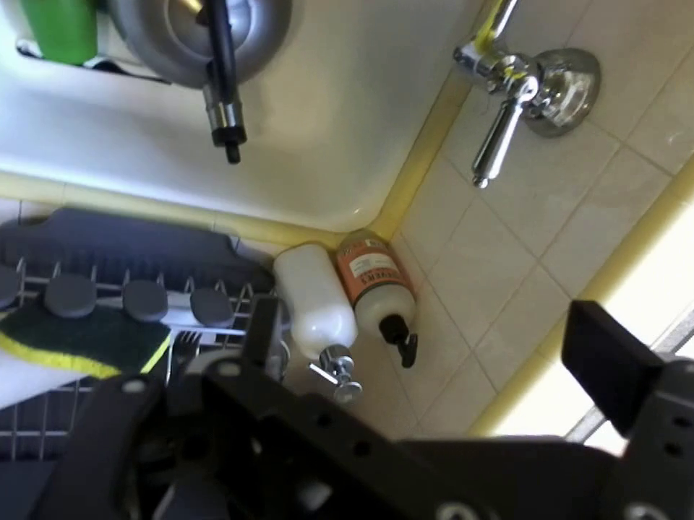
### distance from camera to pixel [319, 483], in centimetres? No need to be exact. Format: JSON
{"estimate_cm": 8}

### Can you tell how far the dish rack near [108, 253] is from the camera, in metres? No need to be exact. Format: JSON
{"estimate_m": 0.51}

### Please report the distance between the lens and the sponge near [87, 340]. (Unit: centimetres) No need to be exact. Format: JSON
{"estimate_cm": 42}

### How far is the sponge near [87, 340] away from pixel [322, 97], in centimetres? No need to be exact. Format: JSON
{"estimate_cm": 44}

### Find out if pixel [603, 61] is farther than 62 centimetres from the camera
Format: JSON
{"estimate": false}

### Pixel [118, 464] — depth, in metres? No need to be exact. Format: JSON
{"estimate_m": 0.08}

